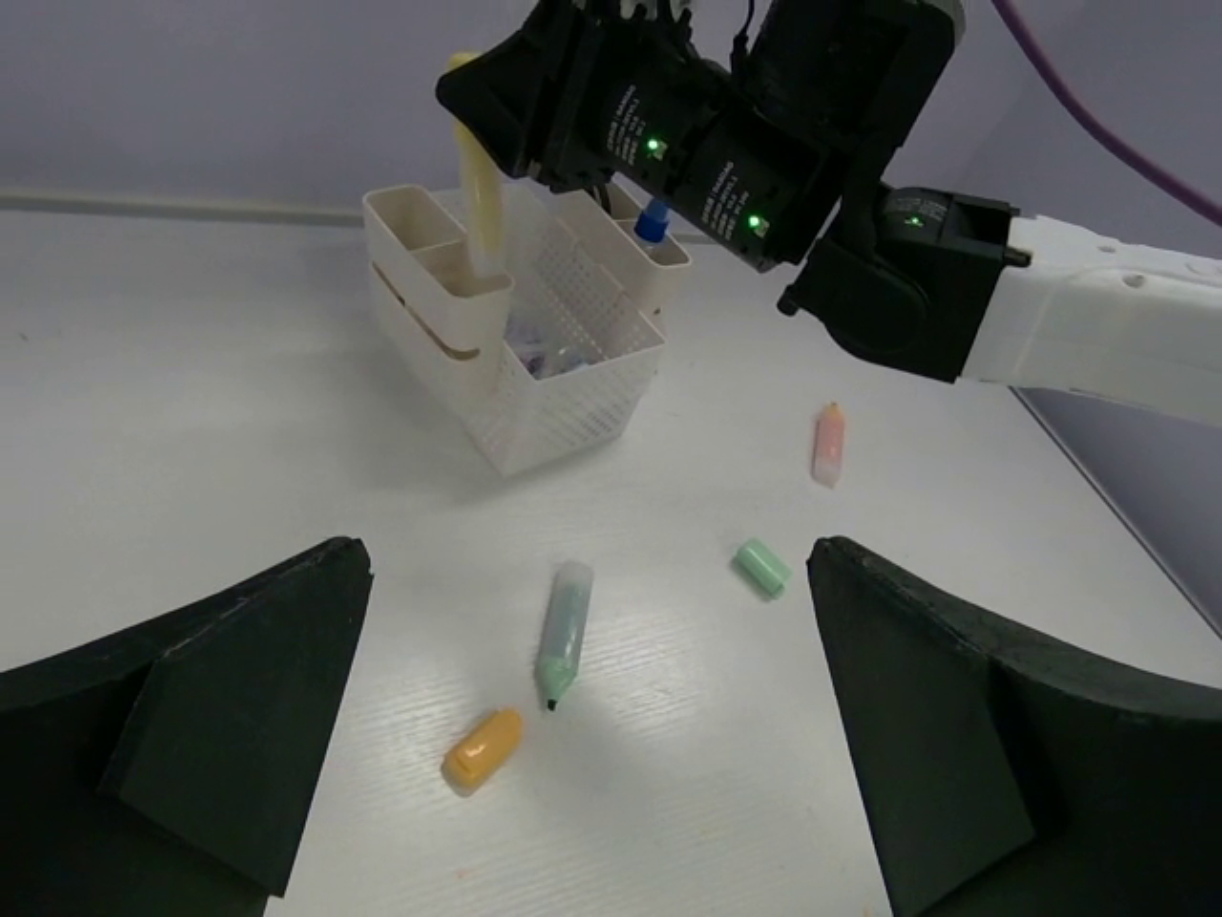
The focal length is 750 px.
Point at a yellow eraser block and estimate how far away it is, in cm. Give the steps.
Position in the image: (489, 744)
Edges: (450, 783), (518, 715)
Span in pixels = √((518 - 450)² + (783 - 715)²) = 96 px
Real span ≈ 4.9 cm
Distance = focal length × real span / span in pixels = 750 × 4.9 / 96 = 38.3 cm
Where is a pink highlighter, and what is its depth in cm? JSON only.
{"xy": [829, 428], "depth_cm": 68.5}
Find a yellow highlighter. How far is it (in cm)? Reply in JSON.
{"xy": [482, 180], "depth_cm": 39.5}
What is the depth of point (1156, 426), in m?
0.777
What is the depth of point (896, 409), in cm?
75.1
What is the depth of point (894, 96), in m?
0.264
